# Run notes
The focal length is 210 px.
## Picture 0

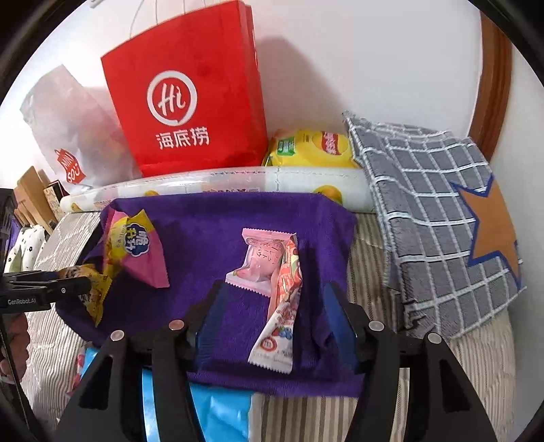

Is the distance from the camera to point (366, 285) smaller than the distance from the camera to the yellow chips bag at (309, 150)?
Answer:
yes
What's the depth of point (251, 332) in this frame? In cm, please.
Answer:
17.2 cm from the camera.
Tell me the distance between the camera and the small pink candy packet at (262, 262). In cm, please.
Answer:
I'd say 19.9 cm.
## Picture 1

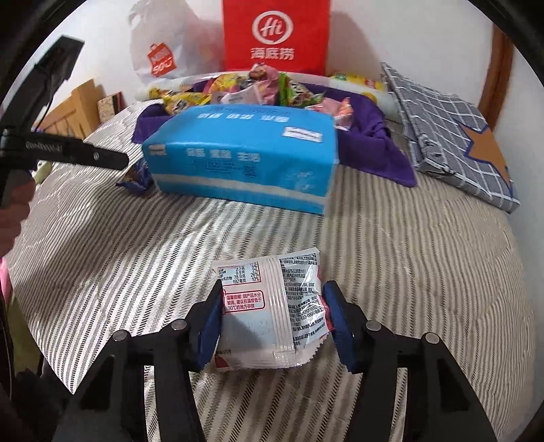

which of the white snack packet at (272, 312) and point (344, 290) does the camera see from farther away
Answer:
Point (344, 290) is further.
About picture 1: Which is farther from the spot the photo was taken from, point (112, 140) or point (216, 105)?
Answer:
Point (112, 140) is the more distant one.
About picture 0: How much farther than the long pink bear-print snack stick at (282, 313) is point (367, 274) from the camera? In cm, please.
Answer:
Close to 5.3 cm.
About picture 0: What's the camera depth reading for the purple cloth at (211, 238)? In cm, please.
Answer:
24.2 cm or so.
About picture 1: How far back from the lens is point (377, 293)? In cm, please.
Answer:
Maybe 12.8 cm.
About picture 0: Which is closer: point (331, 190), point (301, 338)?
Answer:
Point (301, 338) is nearer.
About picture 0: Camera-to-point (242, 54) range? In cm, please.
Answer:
Around 16.8 cm.
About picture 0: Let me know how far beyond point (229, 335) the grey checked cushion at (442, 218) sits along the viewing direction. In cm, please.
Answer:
The grey checked cushion at (442, 218) is farther by 2.8 cm.
